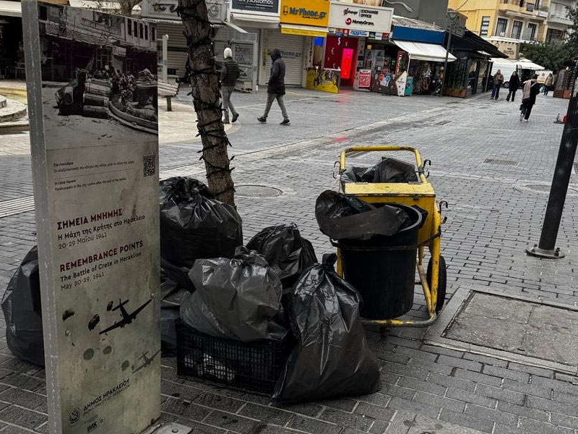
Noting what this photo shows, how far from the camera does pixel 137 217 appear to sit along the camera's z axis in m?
2.48

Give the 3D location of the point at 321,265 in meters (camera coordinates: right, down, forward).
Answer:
(0.20, 0.30, 3.43)

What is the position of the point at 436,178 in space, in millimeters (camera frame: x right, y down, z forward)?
(2591, -682, 10020)

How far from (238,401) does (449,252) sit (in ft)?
11.6

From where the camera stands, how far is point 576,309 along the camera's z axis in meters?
4.62

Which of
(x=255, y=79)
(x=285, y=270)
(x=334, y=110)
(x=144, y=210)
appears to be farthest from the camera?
(x=255, y=79)

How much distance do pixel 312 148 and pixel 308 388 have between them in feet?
31.8

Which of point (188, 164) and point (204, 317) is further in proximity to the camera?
point (188, 164)

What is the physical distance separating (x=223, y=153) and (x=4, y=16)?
2463 centimetres

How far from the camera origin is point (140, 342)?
2.66 m

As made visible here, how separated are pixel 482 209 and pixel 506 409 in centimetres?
512

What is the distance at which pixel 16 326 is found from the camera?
335cm

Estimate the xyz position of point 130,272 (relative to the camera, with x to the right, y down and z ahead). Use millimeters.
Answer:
(-708, 247, 2507)

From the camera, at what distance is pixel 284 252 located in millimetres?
3660

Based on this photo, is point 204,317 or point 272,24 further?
point 272,24

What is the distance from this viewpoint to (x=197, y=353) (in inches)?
129

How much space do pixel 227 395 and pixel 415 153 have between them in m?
2.80

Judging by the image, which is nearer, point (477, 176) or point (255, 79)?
point (477, 176)

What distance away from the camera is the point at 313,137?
1409cm

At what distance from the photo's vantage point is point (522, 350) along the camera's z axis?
12.9 ft

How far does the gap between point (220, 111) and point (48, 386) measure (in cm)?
219

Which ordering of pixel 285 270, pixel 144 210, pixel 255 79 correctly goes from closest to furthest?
pixel 144 210 → pixel 285 270 → pixel 255 79

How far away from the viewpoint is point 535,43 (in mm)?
58408
